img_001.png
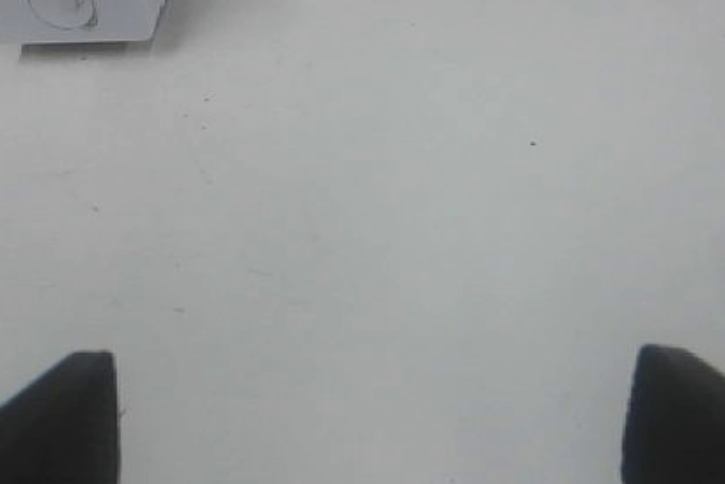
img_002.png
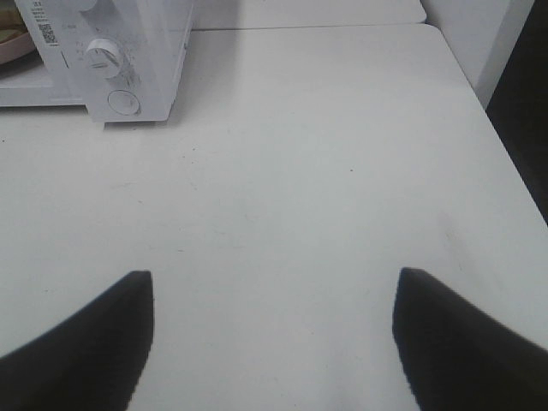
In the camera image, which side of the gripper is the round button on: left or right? Left.
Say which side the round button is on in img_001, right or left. Left.
